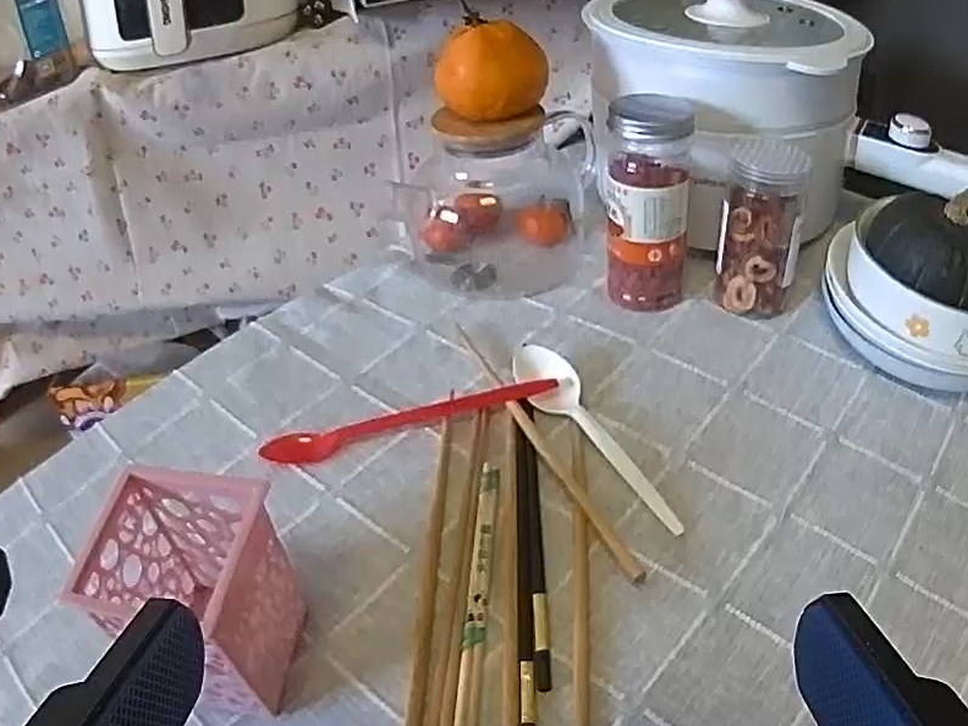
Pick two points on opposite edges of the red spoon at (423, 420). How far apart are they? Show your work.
Physical span ~ 18.5 cm
Endpoints: (262, 457), (552, 392)
Apparent span = sqrt((552 - 262)**2 + (457 - 392)**2) = 297 px
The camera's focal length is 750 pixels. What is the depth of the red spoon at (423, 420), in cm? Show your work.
Distance = focal length * physical span / apparent span = 750 * 18.5 / 297 = 46.7 cm
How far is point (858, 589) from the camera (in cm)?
35.5
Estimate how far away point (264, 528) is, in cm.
30.5
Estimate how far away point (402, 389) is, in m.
0.494
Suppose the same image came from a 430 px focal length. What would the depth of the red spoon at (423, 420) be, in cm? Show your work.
Distance = focal length * physical span / apparent span = 430 * 18.5 / 297 = 26.8 cm
